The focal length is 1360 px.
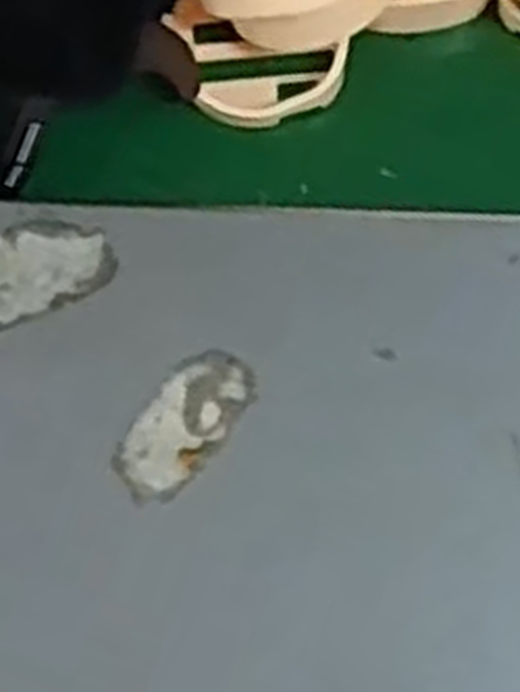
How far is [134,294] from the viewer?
37.0 cm

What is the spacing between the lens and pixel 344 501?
0.350 metres

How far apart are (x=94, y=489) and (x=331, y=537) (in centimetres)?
6.1

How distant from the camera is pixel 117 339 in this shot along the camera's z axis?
0.366m

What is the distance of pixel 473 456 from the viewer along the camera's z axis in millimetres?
351

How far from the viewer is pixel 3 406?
0.362 meters

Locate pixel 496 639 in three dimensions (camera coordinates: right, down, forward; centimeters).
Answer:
(5.8, 7.1, 33.6)

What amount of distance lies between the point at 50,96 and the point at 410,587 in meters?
0.171

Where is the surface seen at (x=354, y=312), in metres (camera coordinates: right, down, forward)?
(0.025, -0.009, 0.364)

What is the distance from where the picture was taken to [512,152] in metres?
0.417

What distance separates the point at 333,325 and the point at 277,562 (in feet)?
0.207

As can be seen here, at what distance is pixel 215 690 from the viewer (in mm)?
341

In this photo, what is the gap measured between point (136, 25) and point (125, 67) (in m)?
0.013

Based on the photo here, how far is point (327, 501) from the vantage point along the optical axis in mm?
351

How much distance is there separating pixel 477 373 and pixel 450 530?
0.042 m

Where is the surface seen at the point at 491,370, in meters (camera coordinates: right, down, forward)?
(0.061, 0.007, 0.357)

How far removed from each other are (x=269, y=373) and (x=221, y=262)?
3.4 cm

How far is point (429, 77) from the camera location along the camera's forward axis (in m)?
0.423
